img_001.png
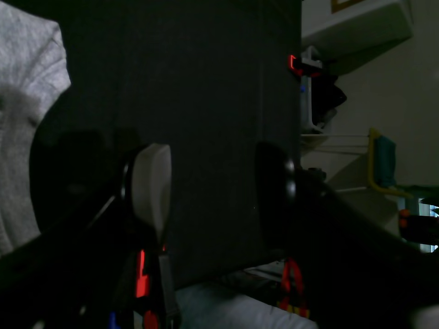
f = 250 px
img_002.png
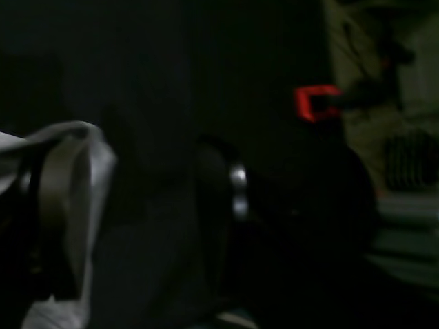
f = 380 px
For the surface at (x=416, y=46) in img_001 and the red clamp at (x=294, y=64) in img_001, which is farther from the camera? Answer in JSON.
{"estimate": "surface at (x=416, y=46) in img_001"}
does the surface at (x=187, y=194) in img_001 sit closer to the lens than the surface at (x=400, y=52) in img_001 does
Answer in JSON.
{"estimate": true}
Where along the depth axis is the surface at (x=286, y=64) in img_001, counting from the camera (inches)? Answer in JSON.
{"estimate_in": 20}
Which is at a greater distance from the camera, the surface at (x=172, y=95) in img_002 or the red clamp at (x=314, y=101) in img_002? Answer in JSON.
{"estimate": "red clamp at (x=314, y=101) in img_002"}
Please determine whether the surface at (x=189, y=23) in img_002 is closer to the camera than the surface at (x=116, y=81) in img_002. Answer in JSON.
{"estimate": false}
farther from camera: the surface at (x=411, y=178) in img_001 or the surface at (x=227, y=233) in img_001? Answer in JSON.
{"estimate": "surface at (x=411, y=178) in img_001"}
